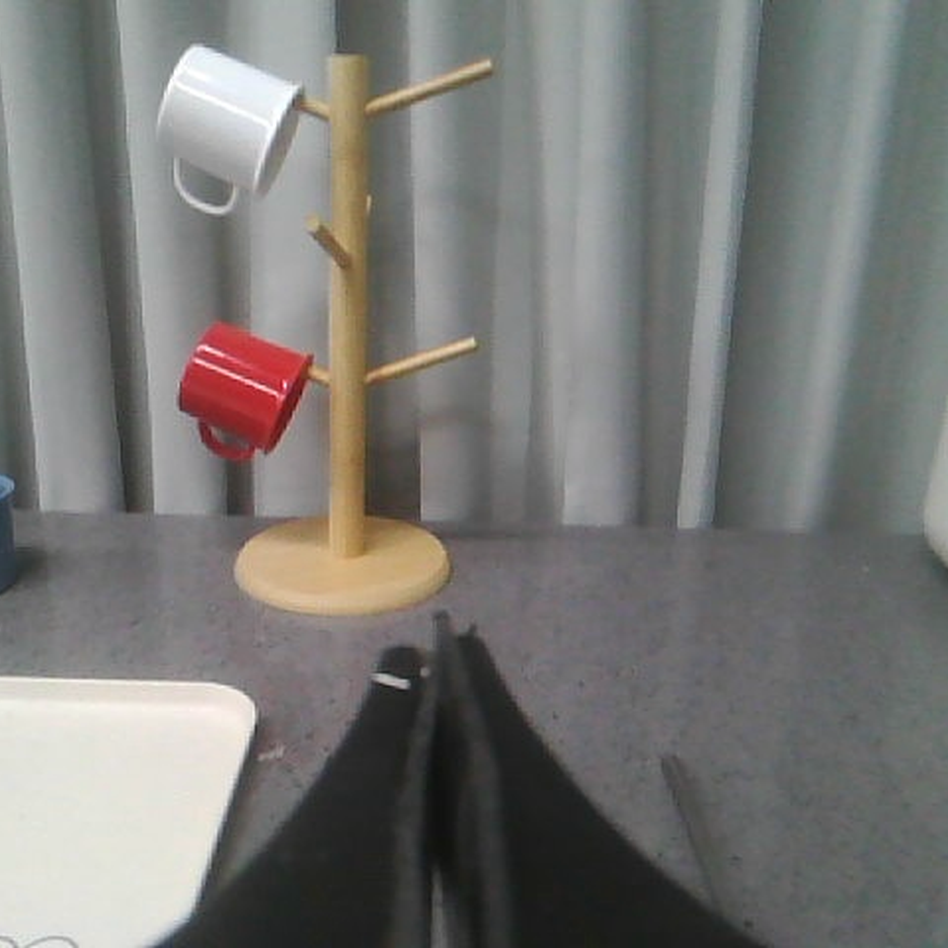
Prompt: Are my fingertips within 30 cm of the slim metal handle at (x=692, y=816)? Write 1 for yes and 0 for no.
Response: 0

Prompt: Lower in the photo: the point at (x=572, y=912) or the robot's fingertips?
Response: the point at (x=572, y=912)

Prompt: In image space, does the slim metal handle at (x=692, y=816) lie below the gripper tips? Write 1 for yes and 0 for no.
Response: 1

